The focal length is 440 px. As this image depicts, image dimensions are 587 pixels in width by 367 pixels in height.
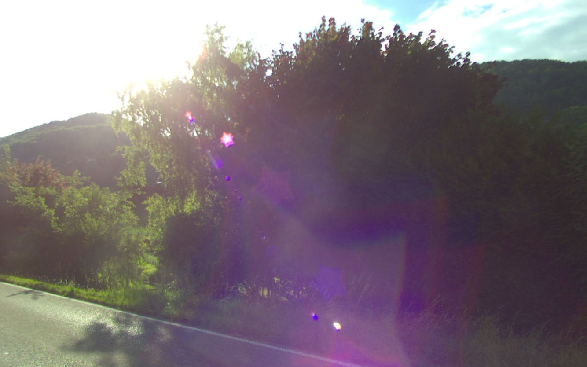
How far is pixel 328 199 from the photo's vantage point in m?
9.68

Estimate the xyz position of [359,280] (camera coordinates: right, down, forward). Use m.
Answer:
(1.47, 2.13, 9.96)

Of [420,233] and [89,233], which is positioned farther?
[89,233]

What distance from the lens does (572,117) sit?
858cm

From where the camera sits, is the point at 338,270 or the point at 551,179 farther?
the point at 338,270

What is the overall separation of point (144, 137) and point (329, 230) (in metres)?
10.0

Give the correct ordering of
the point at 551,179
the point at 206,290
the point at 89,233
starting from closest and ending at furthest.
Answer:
the point at 551,179
the point at 206,290
the point at 89,233

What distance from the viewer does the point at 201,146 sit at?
16040 mm

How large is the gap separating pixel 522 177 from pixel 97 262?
42.5 feet

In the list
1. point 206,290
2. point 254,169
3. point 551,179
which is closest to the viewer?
point 551,179

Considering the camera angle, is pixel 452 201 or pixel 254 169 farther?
pixel 254 169

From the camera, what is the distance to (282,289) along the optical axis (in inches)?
496

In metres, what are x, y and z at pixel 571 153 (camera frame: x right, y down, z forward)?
(4.78, -0.49, 8.22)

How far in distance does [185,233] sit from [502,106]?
8.49m

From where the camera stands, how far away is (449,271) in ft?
29.2

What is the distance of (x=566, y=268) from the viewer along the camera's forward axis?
803cm

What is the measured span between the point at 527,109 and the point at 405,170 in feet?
7.98

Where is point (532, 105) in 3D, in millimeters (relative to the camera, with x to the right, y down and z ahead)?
(4456, -1405, 8877)

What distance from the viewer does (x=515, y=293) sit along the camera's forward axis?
8.34m

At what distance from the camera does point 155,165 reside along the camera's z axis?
19788 mm

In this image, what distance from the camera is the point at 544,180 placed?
26.9 ft

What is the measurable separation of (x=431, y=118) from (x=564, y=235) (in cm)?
414

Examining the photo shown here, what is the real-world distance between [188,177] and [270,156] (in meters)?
6.38
